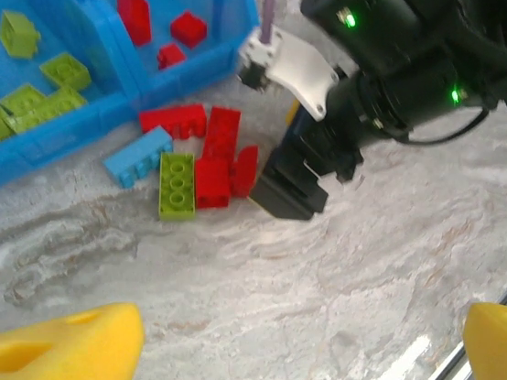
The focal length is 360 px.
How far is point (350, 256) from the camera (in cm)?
37.6
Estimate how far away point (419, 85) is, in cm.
22.2
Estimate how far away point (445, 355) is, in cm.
35.5
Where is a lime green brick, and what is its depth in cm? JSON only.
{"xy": [177, 178], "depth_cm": 34.2}
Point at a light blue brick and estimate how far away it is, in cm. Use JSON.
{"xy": [129, 165], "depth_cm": 32.6}
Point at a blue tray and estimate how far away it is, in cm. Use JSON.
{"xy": [70, 2], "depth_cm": 30.0}
